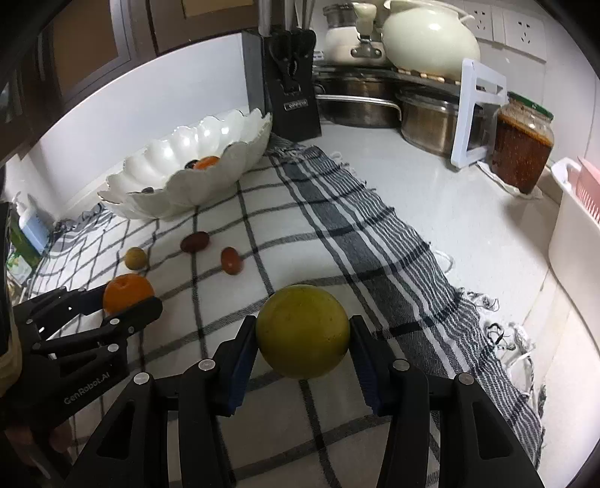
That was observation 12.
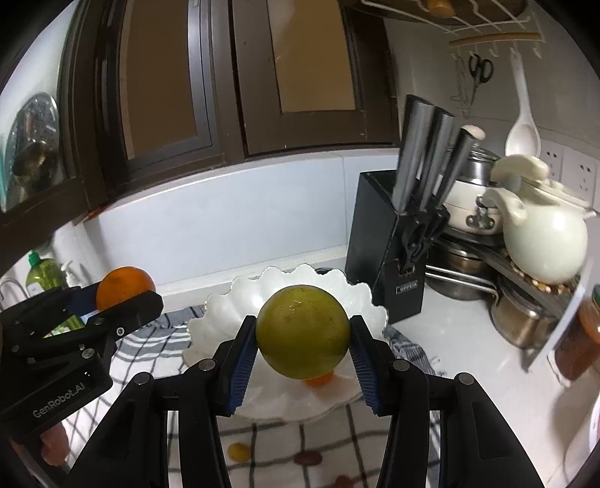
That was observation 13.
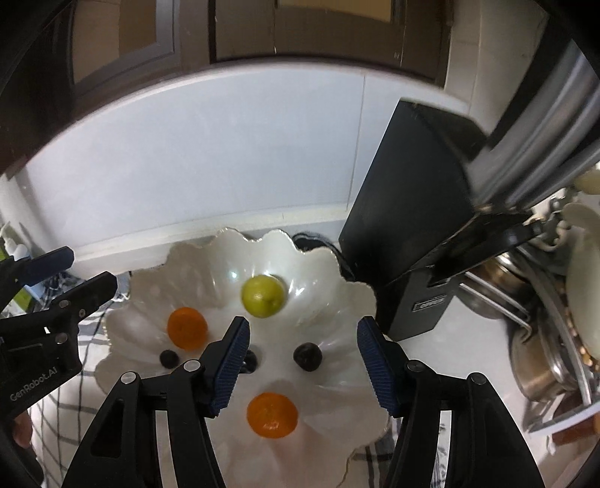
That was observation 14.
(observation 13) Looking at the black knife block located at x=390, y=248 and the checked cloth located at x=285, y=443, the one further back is the black knife block.
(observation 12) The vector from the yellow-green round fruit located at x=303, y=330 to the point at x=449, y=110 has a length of 35.5 cm.
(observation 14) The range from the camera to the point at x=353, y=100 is 22.0 cm.
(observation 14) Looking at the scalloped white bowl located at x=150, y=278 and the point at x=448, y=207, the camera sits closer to the point at x=448, y=207.
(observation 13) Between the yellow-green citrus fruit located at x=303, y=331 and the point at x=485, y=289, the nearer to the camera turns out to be the yellow-green citrus fruit located at x=303, y=331.
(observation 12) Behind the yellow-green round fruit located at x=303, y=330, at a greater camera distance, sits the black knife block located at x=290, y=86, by 20.5 cm.
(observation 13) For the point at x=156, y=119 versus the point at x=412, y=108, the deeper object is the point at x=156, y=119.
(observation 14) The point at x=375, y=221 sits 21.0 cm from the camera.
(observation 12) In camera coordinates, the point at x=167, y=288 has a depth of 18.8 cm.
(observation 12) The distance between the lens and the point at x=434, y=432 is 9.0 cm.
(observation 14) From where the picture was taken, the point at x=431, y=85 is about 24.6 cm away.
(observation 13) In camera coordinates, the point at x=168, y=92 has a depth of 37.1 cm.
